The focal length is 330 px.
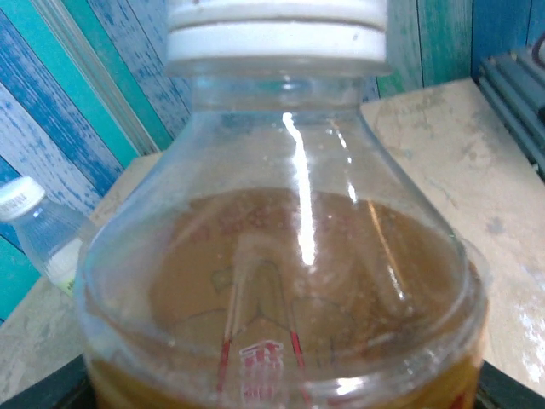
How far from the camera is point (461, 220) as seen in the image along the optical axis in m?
0.343

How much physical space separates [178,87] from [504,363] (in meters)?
0.707

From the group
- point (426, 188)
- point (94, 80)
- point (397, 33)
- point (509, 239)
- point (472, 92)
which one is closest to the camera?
point (509, 239)

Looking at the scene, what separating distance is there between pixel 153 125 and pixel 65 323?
1.639ft

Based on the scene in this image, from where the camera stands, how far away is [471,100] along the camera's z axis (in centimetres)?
49.4

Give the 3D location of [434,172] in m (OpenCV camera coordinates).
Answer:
(0.198, -0.040, 0.408)

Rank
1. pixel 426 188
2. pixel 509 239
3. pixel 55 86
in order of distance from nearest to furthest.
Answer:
pixel 509 239
pixel 426 188
pixel 55 86

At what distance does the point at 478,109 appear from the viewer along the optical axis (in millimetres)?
473

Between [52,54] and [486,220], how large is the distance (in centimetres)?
78.0

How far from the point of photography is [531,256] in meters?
0.289

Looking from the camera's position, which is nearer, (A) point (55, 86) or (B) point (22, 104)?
(B) point (22, 104)

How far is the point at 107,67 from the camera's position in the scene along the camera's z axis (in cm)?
71.3

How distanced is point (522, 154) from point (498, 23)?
0.297m

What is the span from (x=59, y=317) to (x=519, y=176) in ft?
1.957

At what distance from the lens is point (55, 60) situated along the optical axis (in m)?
0.644

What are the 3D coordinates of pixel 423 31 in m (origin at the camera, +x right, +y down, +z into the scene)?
(0.255, -0.295, 0.562)

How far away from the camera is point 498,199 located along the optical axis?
1.136ft

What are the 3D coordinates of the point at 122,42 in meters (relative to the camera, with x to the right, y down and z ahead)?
(-0.309, -0.330, 0.669)

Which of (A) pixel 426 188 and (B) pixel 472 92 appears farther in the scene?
(B) pixel 472 92

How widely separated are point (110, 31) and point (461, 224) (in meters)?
0.713

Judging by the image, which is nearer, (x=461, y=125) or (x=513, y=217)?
(x=513, y=217)

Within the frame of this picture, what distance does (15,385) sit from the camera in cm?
38.3

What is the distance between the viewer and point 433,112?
50.3cm
